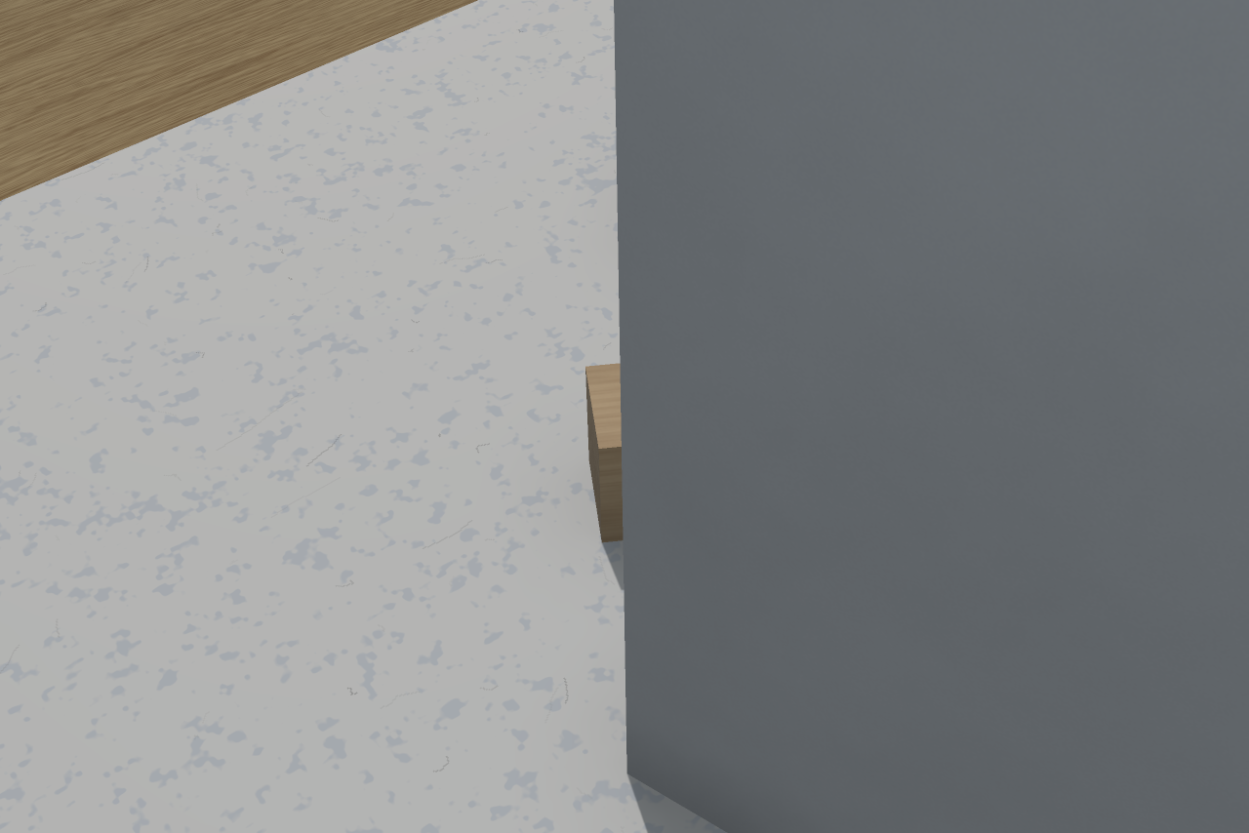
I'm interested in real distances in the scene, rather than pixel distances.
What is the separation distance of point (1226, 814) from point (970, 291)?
128mm

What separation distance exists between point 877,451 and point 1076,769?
8.7 cm

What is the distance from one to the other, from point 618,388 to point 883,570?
191mm

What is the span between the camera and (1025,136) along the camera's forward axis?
9.63 inches

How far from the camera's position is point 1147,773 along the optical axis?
0.321 meters

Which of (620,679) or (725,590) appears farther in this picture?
(620,679)

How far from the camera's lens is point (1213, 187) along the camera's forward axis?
23.1cm

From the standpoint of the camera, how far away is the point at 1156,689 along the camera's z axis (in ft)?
0.996

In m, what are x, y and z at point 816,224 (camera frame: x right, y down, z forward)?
(0.035, -0.035, 0.282)

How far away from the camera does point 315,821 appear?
0.447 m

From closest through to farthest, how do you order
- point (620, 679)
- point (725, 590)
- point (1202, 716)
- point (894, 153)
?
point (894, 153) < point (1202, 716) < point (725, 590) < point (620, 679)

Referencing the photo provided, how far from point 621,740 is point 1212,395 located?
0.833ft

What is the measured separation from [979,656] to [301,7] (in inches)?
84.52

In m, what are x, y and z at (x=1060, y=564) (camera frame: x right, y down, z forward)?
(0.084, 0.028, 0.298)

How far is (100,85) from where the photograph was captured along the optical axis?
2.153 m

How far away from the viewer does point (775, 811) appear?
42.0 centimetres

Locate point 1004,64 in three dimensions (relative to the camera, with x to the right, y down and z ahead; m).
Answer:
(0.059, -0.054, 0.239)

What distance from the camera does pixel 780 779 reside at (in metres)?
0.408

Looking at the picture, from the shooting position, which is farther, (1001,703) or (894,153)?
(1001,703)

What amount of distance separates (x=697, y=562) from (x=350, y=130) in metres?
0.388

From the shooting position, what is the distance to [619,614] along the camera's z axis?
0.499 meters

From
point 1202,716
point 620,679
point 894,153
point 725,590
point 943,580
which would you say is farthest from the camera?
point 620,679
